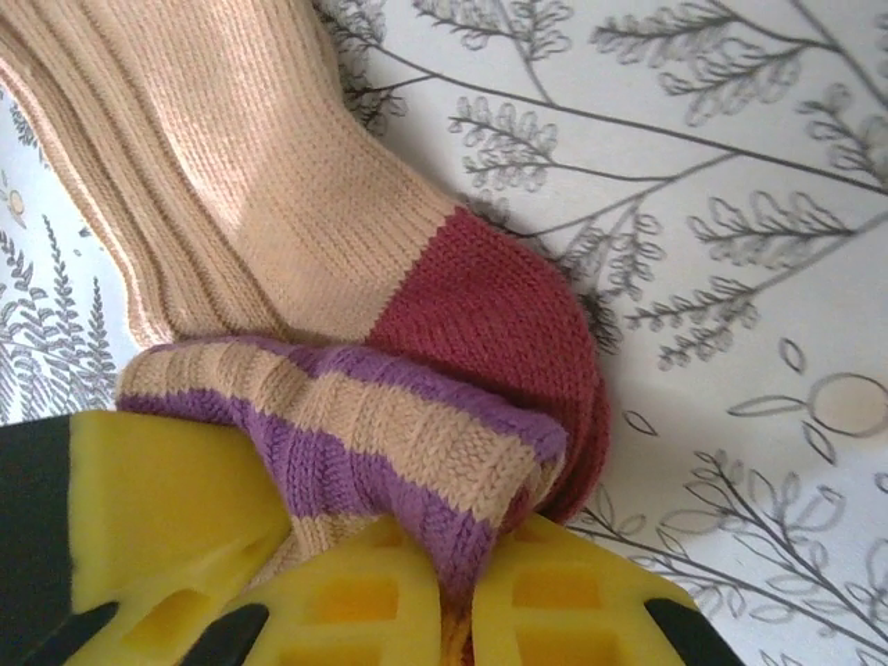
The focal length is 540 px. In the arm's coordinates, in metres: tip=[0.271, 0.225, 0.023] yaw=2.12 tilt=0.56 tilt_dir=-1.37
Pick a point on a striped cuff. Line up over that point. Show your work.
Striped cuff: pixel (361, 443)
Spot straight below the gripper: (492, 498)
Gap right in the image: about -0.009 m
Gap up in the image: about 0.022 m
Image right, in the arm's axes = (cos(yaw), sin(yaw)) = (cos(2.12), sin(2.12)) = (-0.522, 0.853)
Image up, in the arm's axes = (-sin(yaw), cos(yaw)) = (-0.853, -0.522)
Move = gap right * image right + gap up * image up = -0.009 * (-0.522, 0.853) + 0.022 * (-0.853, -0.522) = (-0.014, -0.019) m
Goal = tip + move = (0.271, 0.225) + (-0.014, -0.019) = (0.257, 0.206) m
Length of the move = sqrt((-0.014)^2 + (-0.019)^2) = 0.024 m
Already lined up (within 0.02 m)? 0.024 >= 0.02, so no
